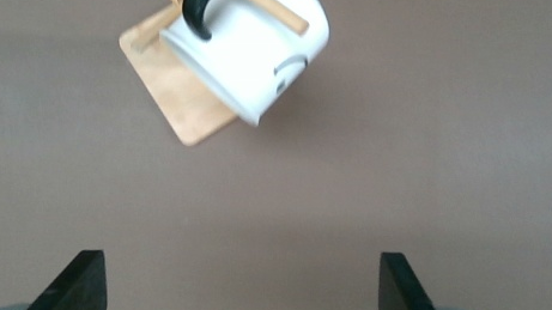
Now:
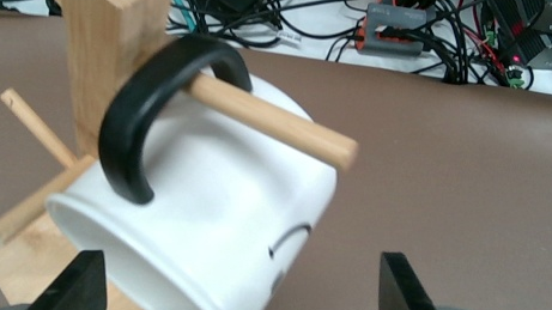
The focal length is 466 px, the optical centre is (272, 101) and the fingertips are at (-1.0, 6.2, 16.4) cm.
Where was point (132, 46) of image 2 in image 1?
out of view
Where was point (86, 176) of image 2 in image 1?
[178, 22]
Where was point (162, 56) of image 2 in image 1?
out of view
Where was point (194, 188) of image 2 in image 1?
[233, 33]
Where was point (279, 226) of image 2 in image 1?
[283, 57]
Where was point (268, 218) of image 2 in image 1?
[275, 52]
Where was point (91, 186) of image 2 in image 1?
[180, 27]
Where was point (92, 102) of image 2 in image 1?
out of view
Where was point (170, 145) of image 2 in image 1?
[222, 7]
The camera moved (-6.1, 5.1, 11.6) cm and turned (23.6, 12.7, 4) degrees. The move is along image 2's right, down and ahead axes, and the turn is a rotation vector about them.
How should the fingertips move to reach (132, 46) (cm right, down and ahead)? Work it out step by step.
Same point in image 1: out of view, so can't triangulate
Depth by eye ≈ 15.0 cm
Right of the camera = (x - centre x) × depth / focal length = (132 - 272) × 15.0 / 466 = -4.5 cm
Down from the camera = (y - centre y) × depth / focal length = (46 - 101) × 15.0 / 466 = -1.8 cm
Offset = (right, down, depth) - fingertips = (-4.5, -1.8, 15.0) - (-1.0, 6.2, 16.4) = (-3.5, -8.0, -1.4) cm
Between the fingers? no
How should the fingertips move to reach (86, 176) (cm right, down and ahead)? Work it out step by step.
Same point in image 1: (178, 22)
Lens distortion: small
Corrected for the turn = (178, 22) rotated by (-23.6, -12.7, -4) degrees = (60, 231)
Shift in y = 231 - 176 = 55 px
Pixels from centre = 231 - 101 = 130 px
Depth = (focal length × move down - pixels from centre × move ahead) / shift = (466 × 5.1 - 130 × 11.6) / 55 = (2376.6 - 1508) / 55 = 868.6 / 55 = 15.8 cm
Right of the camera = (x - centre x) × depth / focal length = (86 - 272) × 15.8 / 466 = -6.3 cm
Down from the camera = (y - centre y) × depth / focal length = (176 - 101) × 15.8 / 466 = 2.5 cm
Offset = (right, down, depth) - fingertips = (-6.3, 2.5, 15.8) - (-1.0, 6.2, 16.4) = (-5.3, -3.7, -0.6) cm
Between the fingers? no
